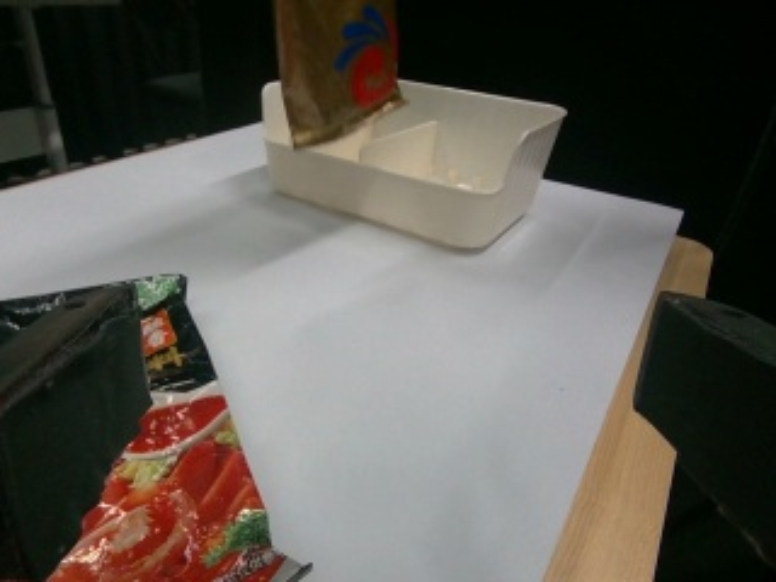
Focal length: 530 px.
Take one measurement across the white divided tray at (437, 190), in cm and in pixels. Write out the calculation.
True size ≈ 24.1 cm
Opposite edges: (265, 135), (540, 181)
Size in the image = √((540 - 265)² + (181 - 135)²) = 279 px
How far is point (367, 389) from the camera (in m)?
0.267
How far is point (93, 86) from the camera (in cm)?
216.4
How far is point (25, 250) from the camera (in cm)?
37.2
